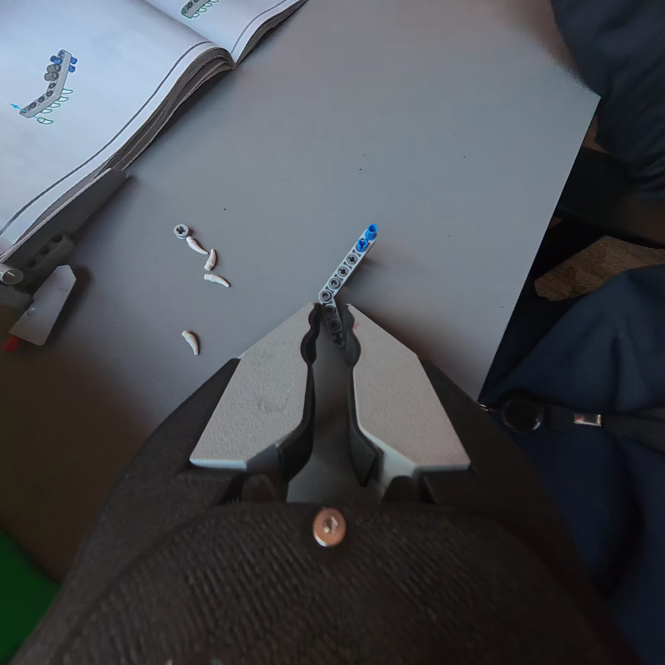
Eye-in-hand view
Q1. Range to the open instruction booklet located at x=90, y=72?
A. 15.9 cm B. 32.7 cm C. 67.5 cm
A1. A. 15.9 cm

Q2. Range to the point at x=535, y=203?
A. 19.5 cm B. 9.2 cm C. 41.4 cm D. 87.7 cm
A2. A. 19.5 cm

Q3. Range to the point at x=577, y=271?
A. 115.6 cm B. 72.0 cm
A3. A. 115.6 cm

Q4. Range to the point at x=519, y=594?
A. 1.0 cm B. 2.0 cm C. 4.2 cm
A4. C. 4.2 cm

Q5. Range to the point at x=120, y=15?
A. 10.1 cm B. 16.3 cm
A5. B. 16.3 cm

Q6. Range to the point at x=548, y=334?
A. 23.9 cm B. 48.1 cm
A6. A. 23.9 cm

